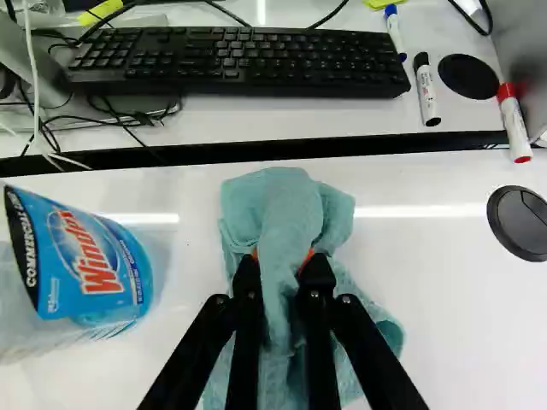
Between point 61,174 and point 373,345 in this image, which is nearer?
point 373,345

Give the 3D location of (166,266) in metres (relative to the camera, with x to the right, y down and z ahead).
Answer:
(-0.118, 0.056, 0.211)

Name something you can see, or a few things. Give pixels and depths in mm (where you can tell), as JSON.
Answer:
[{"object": "keyboard", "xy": [239, 61], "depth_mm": 251}, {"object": "towel", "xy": [286, 205]}, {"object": "blue spray bottle", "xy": [94, 273], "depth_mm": 141}]

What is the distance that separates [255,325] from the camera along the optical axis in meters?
0.107

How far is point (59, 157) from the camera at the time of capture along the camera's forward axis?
249mm

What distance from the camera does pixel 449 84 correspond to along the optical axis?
10.95 inches

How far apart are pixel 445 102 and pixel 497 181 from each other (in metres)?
0.121

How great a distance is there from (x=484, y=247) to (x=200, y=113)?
369mm

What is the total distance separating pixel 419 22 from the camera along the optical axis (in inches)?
12.67

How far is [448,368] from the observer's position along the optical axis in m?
0.180

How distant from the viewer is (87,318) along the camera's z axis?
0.133 meters

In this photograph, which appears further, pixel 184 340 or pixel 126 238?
pixel 126 238

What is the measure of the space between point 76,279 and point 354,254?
0.735 ft

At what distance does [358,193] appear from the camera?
0.773 feet

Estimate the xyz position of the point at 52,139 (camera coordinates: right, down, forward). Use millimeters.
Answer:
(-292, -94, 253)

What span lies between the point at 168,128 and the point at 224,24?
0.212 metres

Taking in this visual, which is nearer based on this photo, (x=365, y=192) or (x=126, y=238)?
(x=126, y=238)

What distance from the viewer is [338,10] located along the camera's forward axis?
1.089ft
